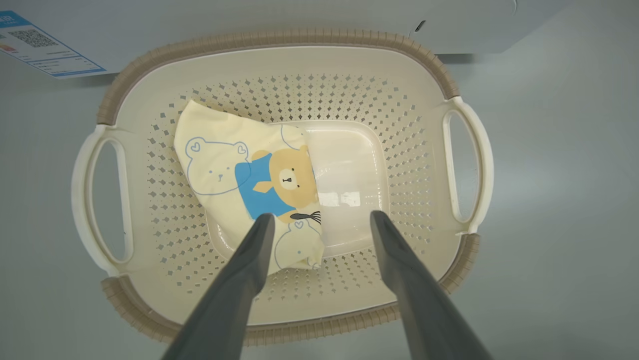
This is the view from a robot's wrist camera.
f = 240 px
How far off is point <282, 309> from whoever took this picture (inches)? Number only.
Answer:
7.2
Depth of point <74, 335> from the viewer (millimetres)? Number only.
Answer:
250
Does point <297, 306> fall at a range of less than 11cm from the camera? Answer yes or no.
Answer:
no
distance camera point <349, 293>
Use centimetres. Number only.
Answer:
19.2
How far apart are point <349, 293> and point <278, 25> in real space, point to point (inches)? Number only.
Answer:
8.6
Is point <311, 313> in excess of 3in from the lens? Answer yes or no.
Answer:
yes
